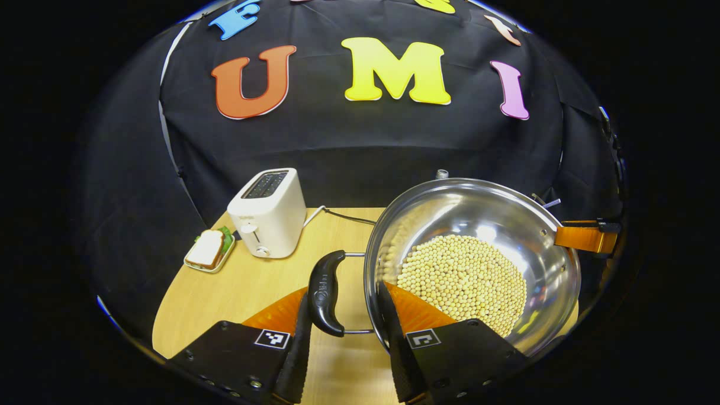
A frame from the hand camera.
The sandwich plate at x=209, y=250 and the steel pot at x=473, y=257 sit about 53.7 cm from each other.
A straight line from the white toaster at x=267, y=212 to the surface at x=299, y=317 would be 28.0 cm long.
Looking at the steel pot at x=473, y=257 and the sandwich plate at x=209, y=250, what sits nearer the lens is the steel pot.
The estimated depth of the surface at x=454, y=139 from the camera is 57.7 cm.
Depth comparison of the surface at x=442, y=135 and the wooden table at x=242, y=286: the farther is the surface at x=442, y=135.
